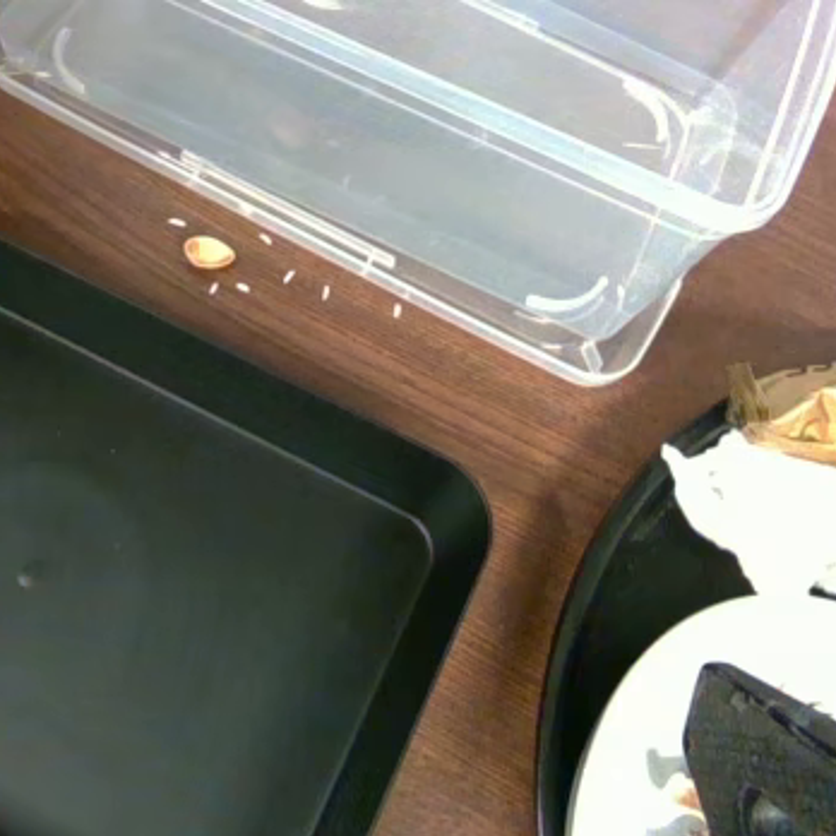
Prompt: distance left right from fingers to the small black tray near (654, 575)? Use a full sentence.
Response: Relative to the jaws, the side-to-side position of the small black tray near (654, 575) is 0.127 m right.

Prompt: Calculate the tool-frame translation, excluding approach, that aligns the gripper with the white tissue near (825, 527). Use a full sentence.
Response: Aligning the claw with the white tissue near (825, 527) in the end effector's frame takes 0.180 m right and 0.078 m down.

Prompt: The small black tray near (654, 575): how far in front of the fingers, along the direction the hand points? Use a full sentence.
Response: In the pointing direction, the distance still to close between the jaws and the small black tray near (654, 575) is 0.168 m.

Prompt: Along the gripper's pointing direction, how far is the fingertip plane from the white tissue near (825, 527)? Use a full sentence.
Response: The axial distance from the jaws to the white tissue near (825, 527) is 0.161 m.

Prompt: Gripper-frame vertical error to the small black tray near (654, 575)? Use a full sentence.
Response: In the end effector's frame, the vertical correction needed to align with the small black tray near (654, 575) is 0.103 m down.

